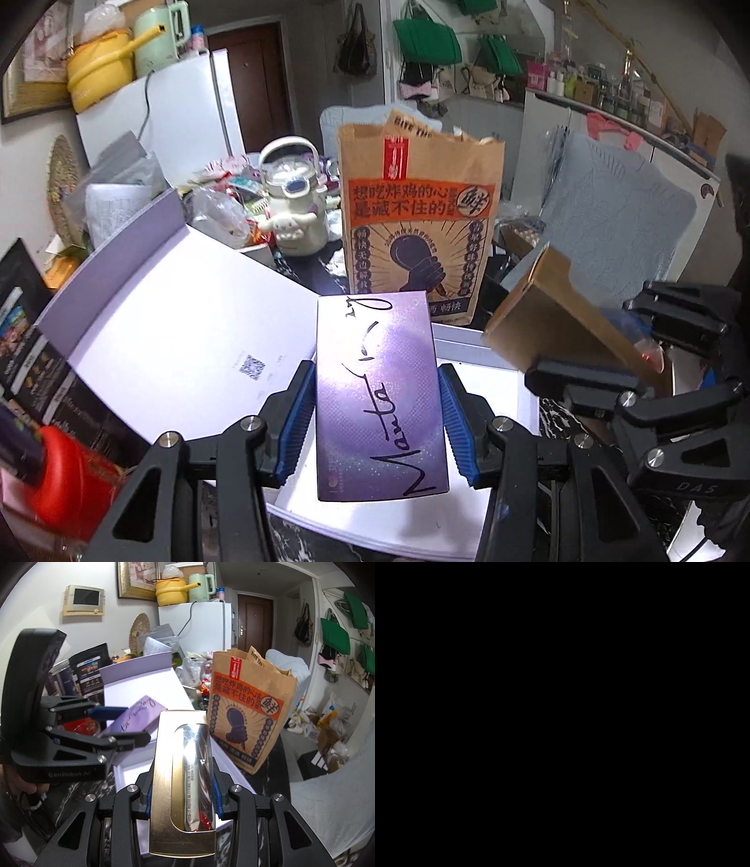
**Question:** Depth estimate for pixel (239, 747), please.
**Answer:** Approximately 28.8 centimeters

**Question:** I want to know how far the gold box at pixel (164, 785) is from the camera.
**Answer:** Approximately 7.9 centimeters

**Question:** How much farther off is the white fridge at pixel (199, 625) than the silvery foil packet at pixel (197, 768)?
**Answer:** Approximately 72.2 centimeters

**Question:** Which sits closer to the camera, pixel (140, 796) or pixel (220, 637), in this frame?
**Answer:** Pixel (140, 796)

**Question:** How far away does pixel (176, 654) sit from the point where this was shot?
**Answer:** Approximately 58.7 centimeters

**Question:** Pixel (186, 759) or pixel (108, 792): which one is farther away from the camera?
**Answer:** Pixel (108, 792)

